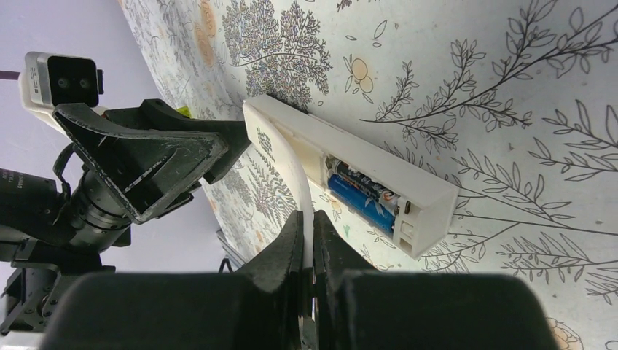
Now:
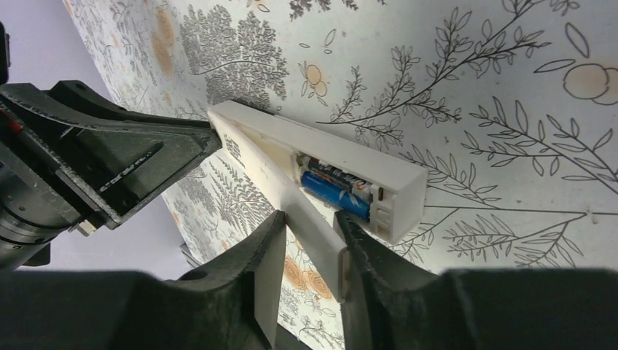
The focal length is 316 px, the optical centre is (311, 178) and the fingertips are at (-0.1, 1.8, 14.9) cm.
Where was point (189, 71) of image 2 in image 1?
[230, 62]
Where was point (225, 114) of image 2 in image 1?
[260, 108]
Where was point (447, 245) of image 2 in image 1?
[501, 261]
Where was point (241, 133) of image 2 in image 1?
[274, 129]
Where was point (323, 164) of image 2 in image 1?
[352, 170]
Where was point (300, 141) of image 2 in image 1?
[331, 143]
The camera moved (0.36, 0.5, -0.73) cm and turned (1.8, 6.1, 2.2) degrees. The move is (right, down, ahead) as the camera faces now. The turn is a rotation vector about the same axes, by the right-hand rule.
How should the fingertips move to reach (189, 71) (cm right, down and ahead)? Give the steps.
Same point in image 1: (230, 62)
Lens distortion: small
Corrected for the turn = (230, 62) rotated by (-1.8, -6.1, -2.2) degrees = (190, 73)
Parallax in y = 73 - 71 = 2 px, too small to triangulate
Depth by eye ~ 26.5 cm
Right of the camera = (x - centre x) * depth / focal length = (189 - 311) * 26.5 / 316 = -10.2 cm
Down from the camera = (y - centre y) * depth / focal length = (71 - 178) * 26.5 / 316 = -9.0 cm
Offset = (right, down, depth) - fingertips = (-10.2, -9.0, 26.5) - (-0.1, 1.8, 14.9) = (-10.1, -10.8, 11.6) cm
Would the fingertips close on that exact spot? no
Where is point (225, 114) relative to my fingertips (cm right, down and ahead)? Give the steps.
Same point in image 1: (260, 108)
Lens distortion: small
Corrected for the turn = (260, 108) rotated by (-1.8, -6.1, -2.2) degrees = (223, 120)
Parallax in y = 120 - 114 = 6 px, too small to triangulate
Depth by eye ~ 20.0 cm
Right of the camera = (x - centre x) * depth / focal length = (225 - 311) * 20.0 / 316 = -5.4 cm
Down from the camera = (y - centre y) * depth / focal length = (114 - 178) * 20.0 / 316 = -4.1 cm
Offset = (right, down, depth) - fingertips = (-5.4, -4.1, 20.0) - (-0.1, 1.8, 14.9) = (-5.3, -5.9, 5.1) cm
Would the fingertips close on that exact spot? no
